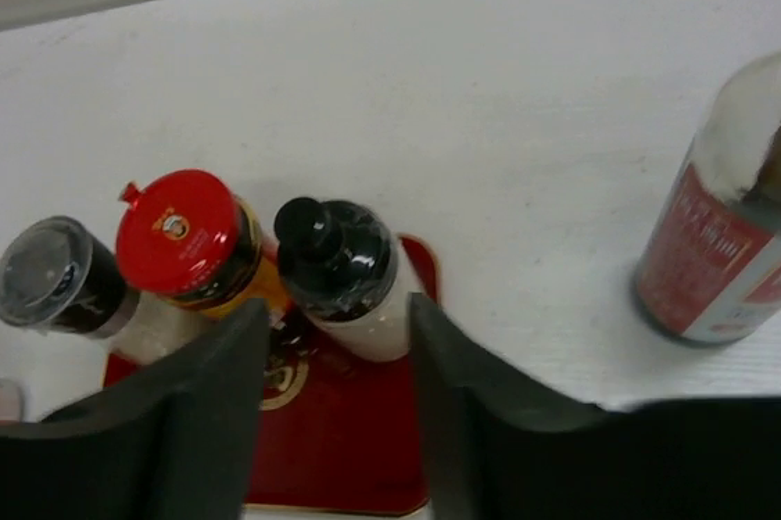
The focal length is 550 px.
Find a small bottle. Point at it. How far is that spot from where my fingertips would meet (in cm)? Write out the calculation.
Where the fingertips would meet: at (336, 307), depth ≈ 14.9 cm
Small bottle: at (344, 266), depth ≈ 24.9 cm
Ahead = object depth - fingertip depth = 24.9 - 14.9 = 10.0 cm
Right of the fingertips ≈ 0.0 cm
Down from the fingertips ≈ -0.5 cm
Distance = √(ahead² + right² + down²) = √(10.0² + 0.0² + (-0.5)²) = 10.0 cm
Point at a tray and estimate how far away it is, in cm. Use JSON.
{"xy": [339, 440], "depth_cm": 33.3}
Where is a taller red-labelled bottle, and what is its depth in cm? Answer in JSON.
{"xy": [717, 266], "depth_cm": 20.6}
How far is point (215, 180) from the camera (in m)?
0.27
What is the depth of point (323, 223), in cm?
23.3
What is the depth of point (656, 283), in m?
0.26
